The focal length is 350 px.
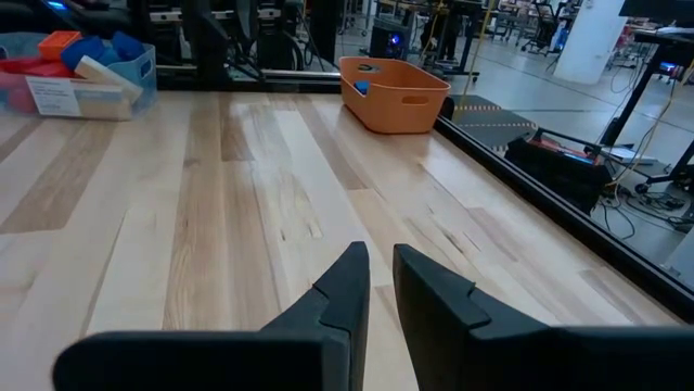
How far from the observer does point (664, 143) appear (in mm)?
2917

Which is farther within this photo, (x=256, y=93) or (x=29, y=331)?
(x=256, y=93)

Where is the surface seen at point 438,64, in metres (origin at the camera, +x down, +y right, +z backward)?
(-1.799, 1.161, -4.765)

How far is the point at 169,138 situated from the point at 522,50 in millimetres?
5906

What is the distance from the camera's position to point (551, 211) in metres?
0.42

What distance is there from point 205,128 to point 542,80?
5.26 m

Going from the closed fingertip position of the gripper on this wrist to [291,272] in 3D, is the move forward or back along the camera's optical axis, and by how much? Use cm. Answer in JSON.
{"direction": "forward", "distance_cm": 18.1}

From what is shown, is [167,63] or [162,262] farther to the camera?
[167,63]

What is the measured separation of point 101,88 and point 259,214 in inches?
12.51

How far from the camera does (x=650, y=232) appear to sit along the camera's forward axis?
2087 mm

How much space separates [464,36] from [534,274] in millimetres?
5153

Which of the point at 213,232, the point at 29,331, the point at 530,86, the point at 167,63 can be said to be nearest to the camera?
the point at 29,331

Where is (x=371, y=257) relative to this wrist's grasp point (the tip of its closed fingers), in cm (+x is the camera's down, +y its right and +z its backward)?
(3.6, 0.6, -21.0)

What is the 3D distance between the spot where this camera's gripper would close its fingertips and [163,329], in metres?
0.20

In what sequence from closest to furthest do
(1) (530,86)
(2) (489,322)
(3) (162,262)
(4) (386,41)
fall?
(2) (489,322) → (3) (162,262) → (1) (530,86) → (4) (386,41)

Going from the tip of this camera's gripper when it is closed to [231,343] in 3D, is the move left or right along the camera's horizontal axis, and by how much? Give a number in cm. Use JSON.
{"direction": "left", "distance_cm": 2.3}

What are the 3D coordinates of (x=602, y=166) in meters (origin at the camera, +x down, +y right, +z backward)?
(-0.160, 1.286, -1.803)

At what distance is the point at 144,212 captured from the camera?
33.3 cm

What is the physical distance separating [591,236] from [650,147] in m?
3.41

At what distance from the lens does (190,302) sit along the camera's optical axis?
25.3 cm

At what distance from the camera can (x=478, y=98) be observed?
4.13 m

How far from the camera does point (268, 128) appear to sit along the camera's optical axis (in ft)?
1.76

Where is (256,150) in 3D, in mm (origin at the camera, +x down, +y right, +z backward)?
(-63, -129, -472)

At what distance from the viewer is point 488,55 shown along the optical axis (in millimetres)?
5180

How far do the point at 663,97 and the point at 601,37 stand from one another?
1246mm

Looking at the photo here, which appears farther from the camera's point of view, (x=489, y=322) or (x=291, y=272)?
(x=291, y=272)

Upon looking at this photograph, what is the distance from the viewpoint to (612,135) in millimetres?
2905
